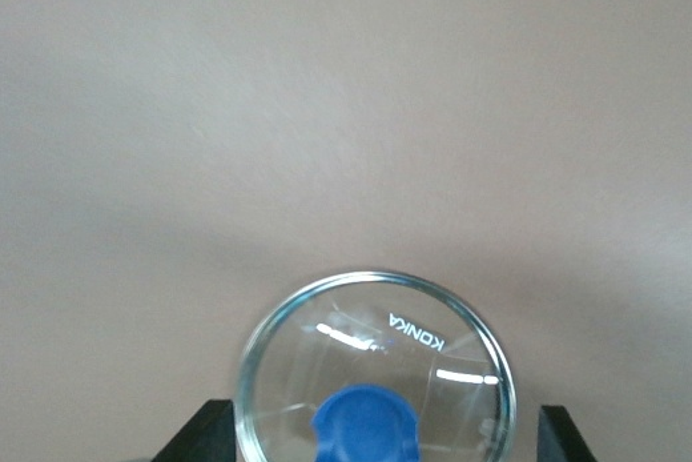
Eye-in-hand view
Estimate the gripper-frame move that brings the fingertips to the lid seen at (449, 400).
It's 2.9 centimeters right, 5.3 centimeters down and 15.6 centimeters forward in the gripper's frame.

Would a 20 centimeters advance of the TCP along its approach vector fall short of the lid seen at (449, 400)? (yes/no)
no

